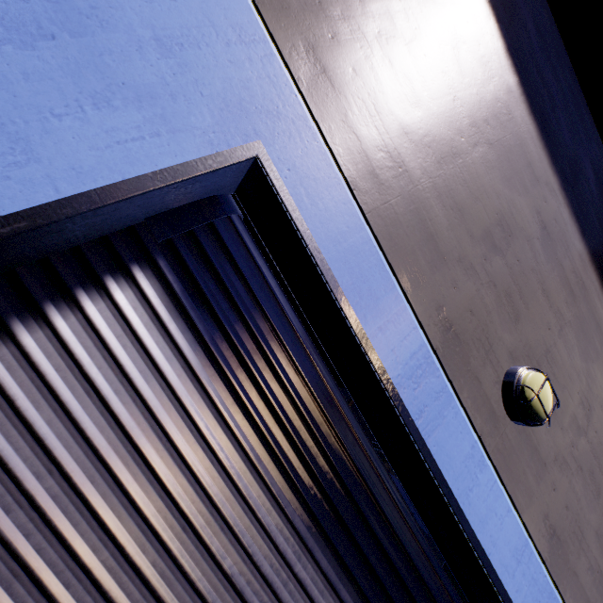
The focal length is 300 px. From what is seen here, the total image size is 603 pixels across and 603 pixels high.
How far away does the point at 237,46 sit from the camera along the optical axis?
1710 mm

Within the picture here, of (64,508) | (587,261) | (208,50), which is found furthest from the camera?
(587,261)

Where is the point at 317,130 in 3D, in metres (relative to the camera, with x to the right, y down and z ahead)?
(0.11, -1.09, 1.92)

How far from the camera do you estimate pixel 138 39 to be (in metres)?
1.45

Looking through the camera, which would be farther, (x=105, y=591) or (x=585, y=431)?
(x=585, y=431)

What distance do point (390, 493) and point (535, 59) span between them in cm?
513

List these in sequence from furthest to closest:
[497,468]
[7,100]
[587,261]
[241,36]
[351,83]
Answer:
[587,261] → [497,468] → [351,83] → [241,36] → [7,100]

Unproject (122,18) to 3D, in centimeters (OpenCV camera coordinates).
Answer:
(-85, -134, 143)

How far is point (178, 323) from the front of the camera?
1.67 metres

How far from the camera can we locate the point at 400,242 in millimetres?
2119

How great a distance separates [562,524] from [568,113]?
15.7 ft

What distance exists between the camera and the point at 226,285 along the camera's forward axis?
1.83 meters

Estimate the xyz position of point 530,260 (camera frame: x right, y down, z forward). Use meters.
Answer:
(2.25, -0.40, 2.96)

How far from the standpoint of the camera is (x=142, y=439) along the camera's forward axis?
4.97 feet

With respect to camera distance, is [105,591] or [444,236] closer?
[105,591]

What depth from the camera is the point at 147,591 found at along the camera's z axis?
1440 millimetres

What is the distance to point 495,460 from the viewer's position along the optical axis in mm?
2275

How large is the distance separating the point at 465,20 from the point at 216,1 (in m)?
2.74

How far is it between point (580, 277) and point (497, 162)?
1760 millimetres

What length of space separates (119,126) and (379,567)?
3014mm

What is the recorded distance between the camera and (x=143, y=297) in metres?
1.61

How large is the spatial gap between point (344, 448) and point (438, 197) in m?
2.03
